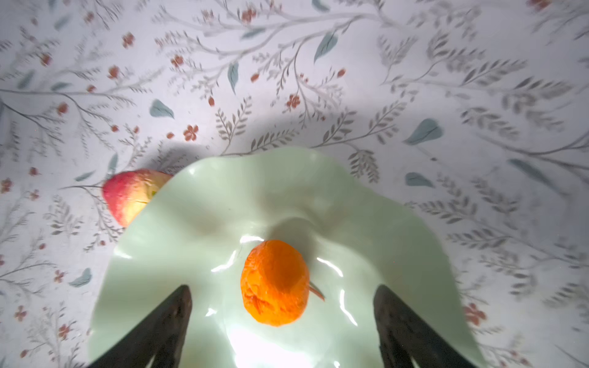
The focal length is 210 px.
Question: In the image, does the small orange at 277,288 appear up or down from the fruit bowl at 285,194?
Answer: Down

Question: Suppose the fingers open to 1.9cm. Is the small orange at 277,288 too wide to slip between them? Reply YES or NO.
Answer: YES

